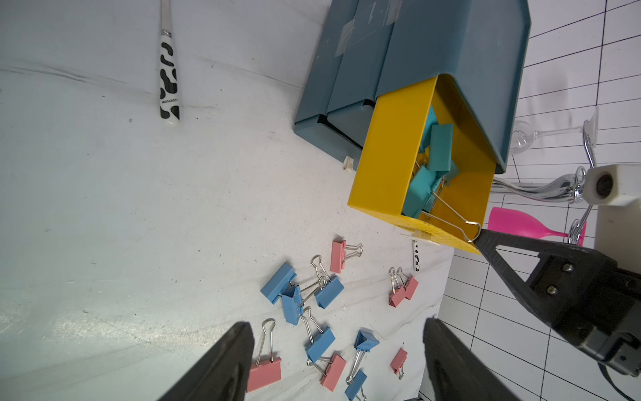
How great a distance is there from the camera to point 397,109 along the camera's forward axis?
0.618ft

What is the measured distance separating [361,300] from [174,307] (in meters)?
0.334

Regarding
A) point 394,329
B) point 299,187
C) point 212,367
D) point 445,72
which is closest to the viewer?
point 212,367

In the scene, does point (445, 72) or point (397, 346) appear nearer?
point (445, 72)

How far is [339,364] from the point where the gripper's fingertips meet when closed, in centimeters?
39.7

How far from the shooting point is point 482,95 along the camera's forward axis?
0.673ft

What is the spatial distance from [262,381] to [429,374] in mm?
314

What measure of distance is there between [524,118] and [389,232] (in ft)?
1.395

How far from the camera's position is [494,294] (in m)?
0.724

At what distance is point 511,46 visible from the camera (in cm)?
25.8

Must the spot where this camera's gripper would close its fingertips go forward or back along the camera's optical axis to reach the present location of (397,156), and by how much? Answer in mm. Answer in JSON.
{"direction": "forward", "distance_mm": 80}

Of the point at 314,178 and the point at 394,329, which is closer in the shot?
the point at 314,178

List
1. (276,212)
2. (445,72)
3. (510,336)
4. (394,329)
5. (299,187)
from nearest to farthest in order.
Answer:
(445,72)
(276,212)
(299,187)
(394,329)
(510,336)

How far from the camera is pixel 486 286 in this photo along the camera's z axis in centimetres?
74.6

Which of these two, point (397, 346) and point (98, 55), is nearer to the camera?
point (98, 55)

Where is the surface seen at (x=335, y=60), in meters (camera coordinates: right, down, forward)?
(0.005, -0.168, 0.287)

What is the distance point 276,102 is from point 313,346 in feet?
1.187

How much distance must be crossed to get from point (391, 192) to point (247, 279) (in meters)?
0.232

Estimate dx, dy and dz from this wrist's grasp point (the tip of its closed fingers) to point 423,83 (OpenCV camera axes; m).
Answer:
(0.072, -0.137, 0.081)

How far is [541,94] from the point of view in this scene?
48.6 centimetres

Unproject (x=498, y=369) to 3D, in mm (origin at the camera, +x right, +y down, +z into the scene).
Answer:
(483, 455, 652)

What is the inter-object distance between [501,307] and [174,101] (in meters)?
0.927

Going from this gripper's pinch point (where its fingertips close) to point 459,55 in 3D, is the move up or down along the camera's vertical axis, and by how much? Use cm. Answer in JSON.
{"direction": "up", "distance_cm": 15.2}

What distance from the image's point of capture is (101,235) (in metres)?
0.209

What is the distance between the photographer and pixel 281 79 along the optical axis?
0.314 meters

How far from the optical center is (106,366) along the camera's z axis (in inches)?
8.60

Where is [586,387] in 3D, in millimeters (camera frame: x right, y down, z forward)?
(613, 419, 538)
